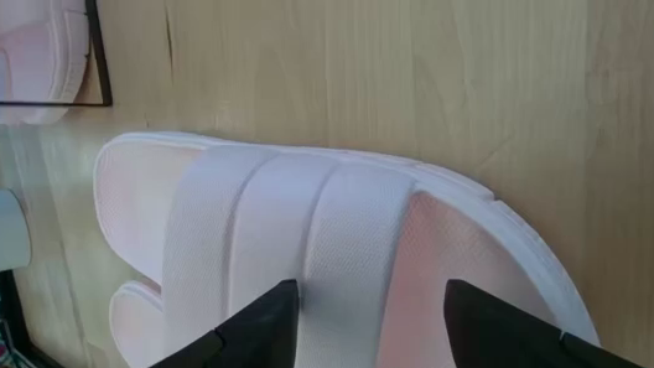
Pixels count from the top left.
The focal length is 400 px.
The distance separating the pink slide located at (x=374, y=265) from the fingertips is 0.01 m.
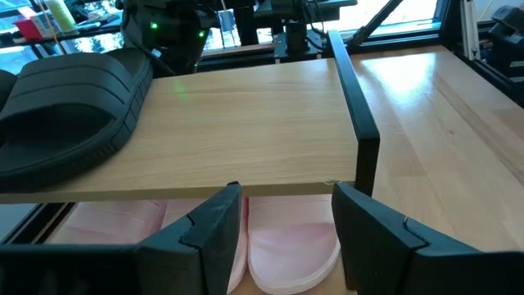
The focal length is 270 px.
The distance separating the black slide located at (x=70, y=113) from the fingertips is 0.22 m.
